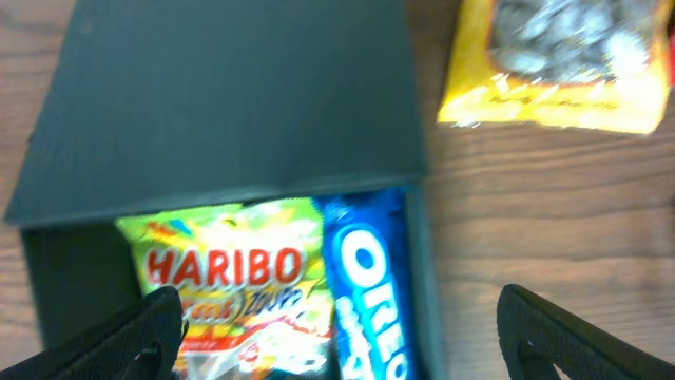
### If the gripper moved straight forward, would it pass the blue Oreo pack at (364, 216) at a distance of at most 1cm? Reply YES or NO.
NO

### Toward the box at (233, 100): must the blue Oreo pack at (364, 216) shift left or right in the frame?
left

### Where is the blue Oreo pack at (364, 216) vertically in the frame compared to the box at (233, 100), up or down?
down

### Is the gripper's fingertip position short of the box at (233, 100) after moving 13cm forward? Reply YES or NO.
NO

